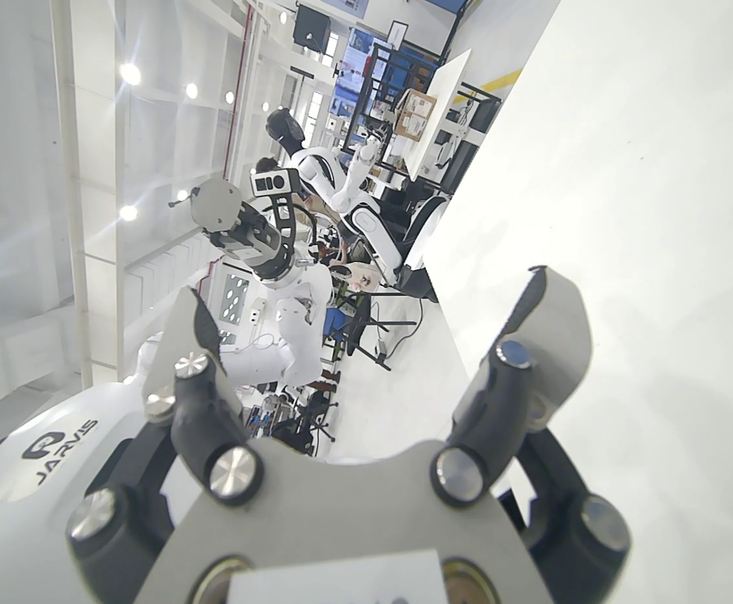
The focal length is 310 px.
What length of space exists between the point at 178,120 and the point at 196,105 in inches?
16.86

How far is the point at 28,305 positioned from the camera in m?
3.301

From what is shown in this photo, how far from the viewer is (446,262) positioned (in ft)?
1.815

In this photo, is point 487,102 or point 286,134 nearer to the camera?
point 286,134

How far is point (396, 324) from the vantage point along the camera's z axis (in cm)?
276.8

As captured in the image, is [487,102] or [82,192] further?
[82,192]

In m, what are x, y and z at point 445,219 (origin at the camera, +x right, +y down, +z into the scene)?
(0.174, -0.185, 0.624)

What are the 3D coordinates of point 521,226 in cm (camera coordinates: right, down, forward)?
(19.5, -9.8, 36.3)

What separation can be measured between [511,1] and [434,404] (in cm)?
332.7

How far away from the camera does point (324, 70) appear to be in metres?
4.845

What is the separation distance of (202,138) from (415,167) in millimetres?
4691

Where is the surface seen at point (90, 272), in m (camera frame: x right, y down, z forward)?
(-3.585, -0.405, 3.644)

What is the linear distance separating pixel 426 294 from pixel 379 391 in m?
1.298

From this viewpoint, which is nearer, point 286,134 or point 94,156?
point 286,134

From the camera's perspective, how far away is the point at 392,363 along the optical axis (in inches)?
110.57

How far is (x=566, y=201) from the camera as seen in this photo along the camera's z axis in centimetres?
30.4

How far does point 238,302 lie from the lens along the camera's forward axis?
222.82 inches

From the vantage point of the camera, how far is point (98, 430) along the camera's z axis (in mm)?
350

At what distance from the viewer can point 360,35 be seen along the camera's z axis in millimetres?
3657

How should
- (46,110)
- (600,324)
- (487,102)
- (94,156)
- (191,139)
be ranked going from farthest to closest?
(191,139) > (94,156) > (46,110) > (487,102) > (600,324)

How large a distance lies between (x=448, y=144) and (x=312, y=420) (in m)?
3.560

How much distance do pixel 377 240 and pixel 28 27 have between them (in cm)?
356.9

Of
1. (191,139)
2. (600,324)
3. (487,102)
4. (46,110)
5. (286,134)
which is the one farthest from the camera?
(191,139)
